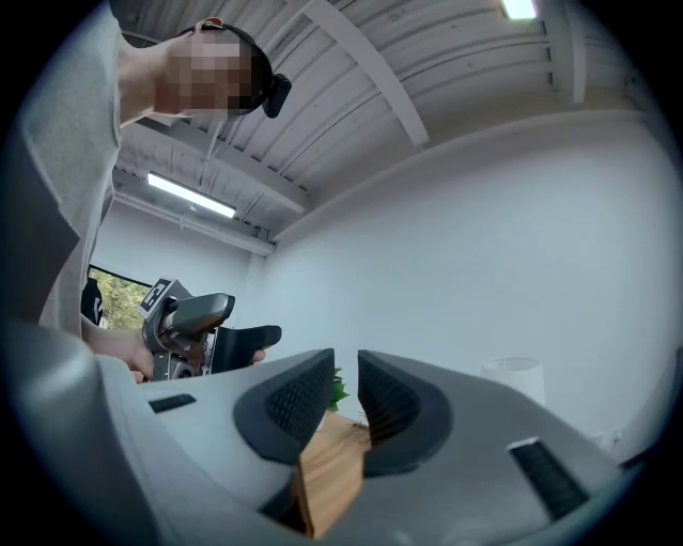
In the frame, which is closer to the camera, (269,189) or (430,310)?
(430,310)

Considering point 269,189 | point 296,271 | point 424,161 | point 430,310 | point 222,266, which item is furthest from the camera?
point 222,266

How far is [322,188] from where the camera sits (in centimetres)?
204.8

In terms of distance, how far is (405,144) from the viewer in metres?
1.233

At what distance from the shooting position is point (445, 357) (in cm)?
85.5

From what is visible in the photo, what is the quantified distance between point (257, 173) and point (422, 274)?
2.103 meters

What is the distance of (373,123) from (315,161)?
80.8 cm

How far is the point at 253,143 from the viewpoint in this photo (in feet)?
4.631

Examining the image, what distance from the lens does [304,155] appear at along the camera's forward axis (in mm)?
1612

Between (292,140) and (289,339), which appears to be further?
(289,339)

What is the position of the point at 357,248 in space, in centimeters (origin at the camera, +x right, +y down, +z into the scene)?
(15.8, -24.3, 157.4)

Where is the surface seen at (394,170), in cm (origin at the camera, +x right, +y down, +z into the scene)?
(51.5, -99.0, 135.7)

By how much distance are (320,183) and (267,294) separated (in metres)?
2.086

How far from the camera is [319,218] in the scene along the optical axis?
2165 millimetres

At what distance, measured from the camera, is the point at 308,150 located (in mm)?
1543

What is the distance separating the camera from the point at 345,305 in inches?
59.88

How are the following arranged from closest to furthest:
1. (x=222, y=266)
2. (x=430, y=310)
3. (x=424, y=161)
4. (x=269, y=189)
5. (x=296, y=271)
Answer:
(x=430, y=310)
(x=424, y=161)
(x=269, y=189)
(x=296, y=271)
(x=222, y=266)

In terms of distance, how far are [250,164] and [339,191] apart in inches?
45.34

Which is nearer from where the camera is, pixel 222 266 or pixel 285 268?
pixel 285 268

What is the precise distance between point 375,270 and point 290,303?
1.388 meters

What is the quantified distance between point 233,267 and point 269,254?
982 mm

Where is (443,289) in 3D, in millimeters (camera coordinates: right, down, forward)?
(680, 109, 975)

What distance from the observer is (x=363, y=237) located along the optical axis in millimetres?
1544
